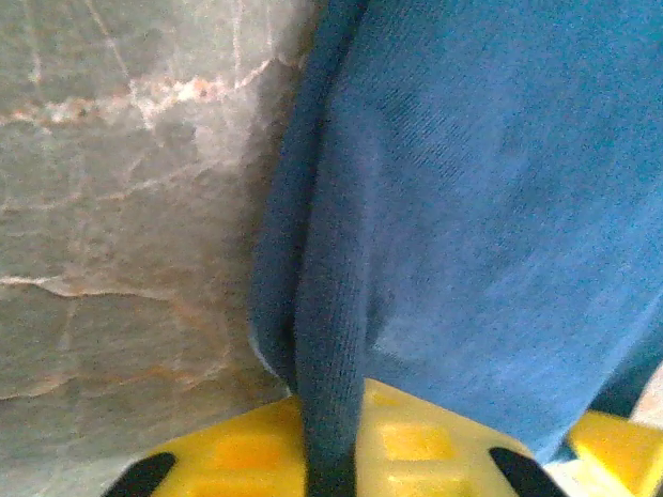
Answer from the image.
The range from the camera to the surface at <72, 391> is 7.0 centimeters.
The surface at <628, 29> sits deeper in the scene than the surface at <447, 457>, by 2.7 centimeters.
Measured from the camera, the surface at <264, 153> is 6.9 centimeters away.
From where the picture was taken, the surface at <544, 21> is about 8.3 centimeters away.
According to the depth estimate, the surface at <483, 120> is 8.5 centimeters from the camera.
